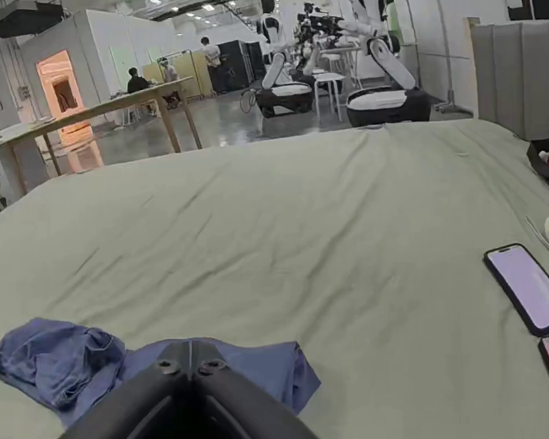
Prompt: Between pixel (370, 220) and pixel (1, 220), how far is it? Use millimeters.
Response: Approximately 1272 millimeters

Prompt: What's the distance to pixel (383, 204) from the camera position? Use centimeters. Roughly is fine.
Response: Approximately 59 centimeters

